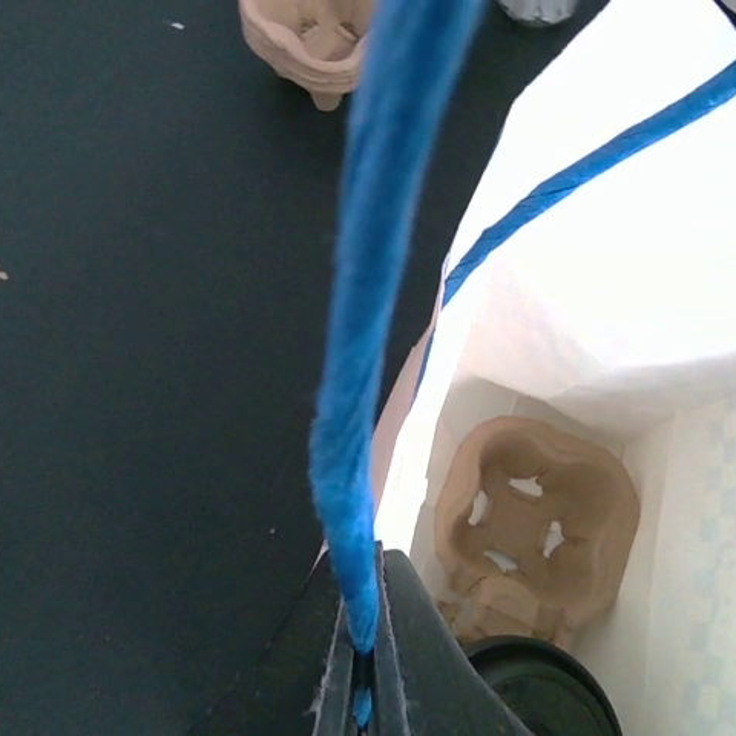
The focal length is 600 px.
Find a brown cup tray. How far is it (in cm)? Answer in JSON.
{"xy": [535, 522], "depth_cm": 37.4}
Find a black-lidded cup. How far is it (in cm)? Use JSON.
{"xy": [543, 693], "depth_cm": 24.1}
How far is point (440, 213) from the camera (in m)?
0.437
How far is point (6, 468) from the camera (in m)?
0.356
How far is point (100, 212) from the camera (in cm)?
41.2
